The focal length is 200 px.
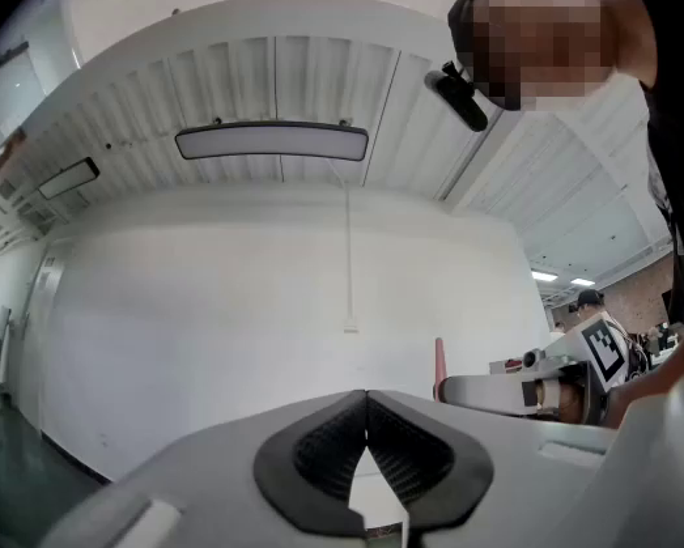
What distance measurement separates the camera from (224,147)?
3.783 ft

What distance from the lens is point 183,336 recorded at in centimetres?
111.7

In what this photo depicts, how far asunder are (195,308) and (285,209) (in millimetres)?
1042

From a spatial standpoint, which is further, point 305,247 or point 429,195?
point 429,195

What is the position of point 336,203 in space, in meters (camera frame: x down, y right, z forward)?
(-0.644, -0.054, 1.773)

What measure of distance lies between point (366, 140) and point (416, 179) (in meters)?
0.894

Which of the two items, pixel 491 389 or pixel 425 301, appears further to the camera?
pixel 425 301

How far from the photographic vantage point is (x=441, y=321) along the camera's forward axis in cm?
133.7

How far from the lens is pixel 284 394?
1.025 m

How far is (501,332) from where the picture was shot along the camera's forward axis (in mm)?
1336

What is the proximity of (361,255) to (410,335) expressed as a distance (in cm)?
70.3

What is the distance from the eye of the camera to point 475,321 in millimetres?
1363

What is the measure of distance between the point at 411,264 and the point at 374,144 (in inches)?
42.11

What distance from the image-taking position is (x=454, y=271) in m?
1.570

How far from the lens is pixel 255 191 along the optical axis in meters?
1.761

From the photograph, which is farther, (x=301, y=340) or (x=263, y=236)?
(x=263, y=236)

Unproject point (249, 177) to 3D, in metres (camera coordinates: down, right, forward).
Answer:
(-0.947, -0.909, 1.792)

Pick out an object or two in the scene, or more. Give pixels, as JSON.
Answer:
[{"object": "pink stick", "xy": [440, 357]}]
